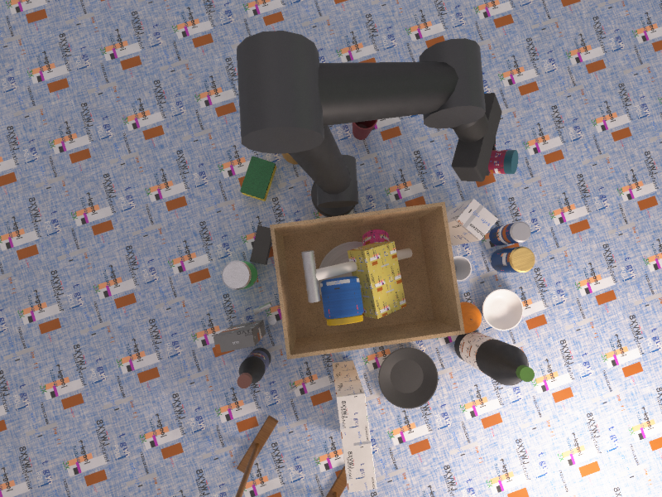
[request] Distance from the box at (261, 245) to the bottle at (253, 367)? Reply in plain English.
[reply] Around 12.8 inches.
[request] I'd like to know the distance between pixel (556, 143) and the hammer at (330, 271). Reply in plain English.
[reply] Looks like 30.9 inches.
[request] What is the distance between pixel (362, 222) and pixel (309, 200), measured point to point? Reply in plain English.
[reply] About 7.2 inches apart.
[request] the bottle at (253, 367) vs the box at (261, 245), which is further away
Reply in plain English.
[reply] The box is further away.
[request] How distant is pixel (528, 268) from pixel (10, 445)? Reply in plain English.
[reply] Looks like 56.3 inches.
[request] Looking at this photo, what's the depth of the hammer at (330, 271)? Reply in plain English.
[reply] It's about 35.1 inches away.
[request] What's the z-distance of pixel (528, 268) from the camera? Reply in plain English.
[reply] About 40.0 inches from the camera.
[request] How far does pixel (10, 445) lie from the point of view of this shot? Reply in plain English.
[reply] Somewhere near 42.4 inches.
